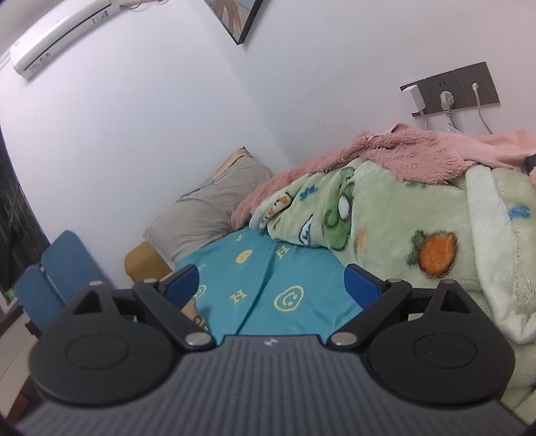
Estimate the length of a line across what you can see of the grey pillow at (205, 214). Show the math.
Real size ≈ 69.5 cm
Edges: (155, 249), (270, 171)
Apparent size = √((270 - 155)² + (249 - 171)²) = 139 px
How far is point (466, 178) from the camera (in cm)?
23.1
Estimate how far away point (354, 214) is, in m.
0.395
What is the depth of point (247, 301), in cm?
57.7
